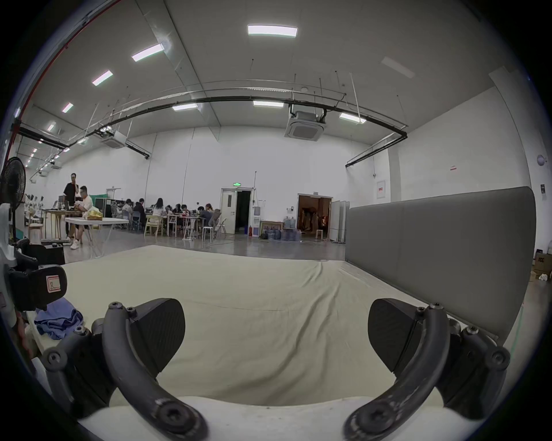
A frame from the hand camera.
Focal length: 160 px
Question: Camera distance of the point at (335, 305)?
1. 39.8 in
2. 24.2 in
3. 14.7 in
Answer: 2

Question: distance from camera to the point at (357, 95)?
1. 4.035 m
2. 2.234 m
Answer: 1

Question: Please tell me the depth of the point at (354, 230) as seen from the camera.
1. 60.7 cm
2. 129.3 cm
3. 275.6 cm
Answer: 2

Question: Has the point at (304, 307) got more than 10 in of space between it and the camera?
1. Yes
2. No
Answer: 1

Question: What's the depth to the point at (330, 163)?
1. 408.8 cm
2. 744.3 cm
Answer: 2

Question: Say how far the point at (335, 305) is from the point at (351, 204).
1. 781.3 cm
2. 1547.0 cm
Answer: 1

